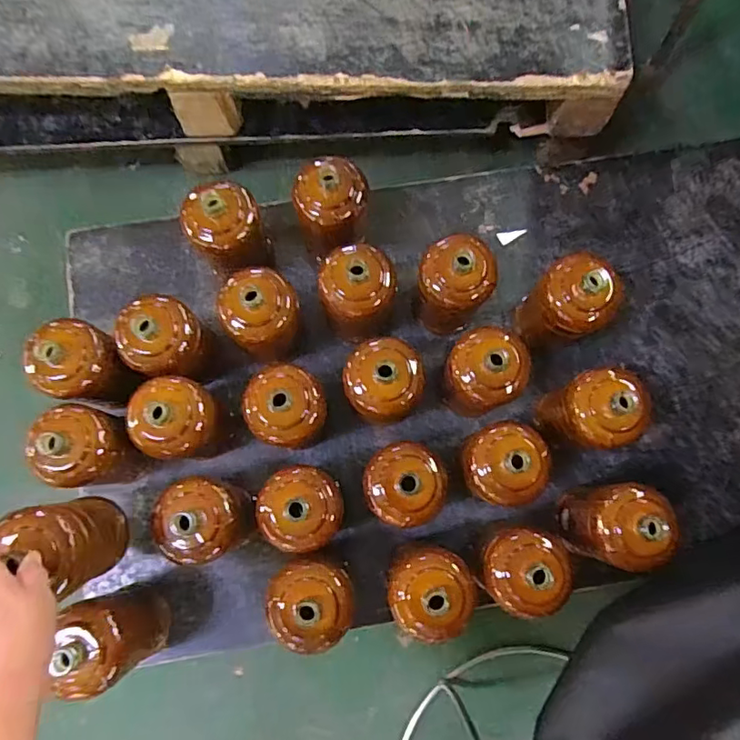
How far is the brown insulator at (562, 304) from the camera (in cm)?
71.5
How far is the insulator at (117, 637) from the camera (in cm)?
61.1
